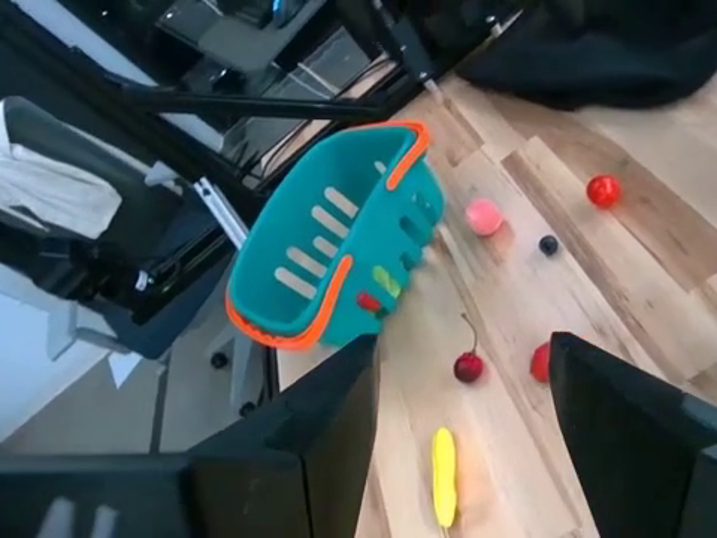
required lateral move for the pink ball at x=483, y=215 ... Right.
distance from fingertips to the red cherry tomato at x=602, y=186 ... 0.312 m.
Fingers up or down in cam image for the red ball at x=469, y=366 ... Down.
the pink ball at x=483, y=215 forward distance from tips along the approach axis ... 0.330 m.
camera depth of the red ball at x=469, y=366 ... 0.371 m.
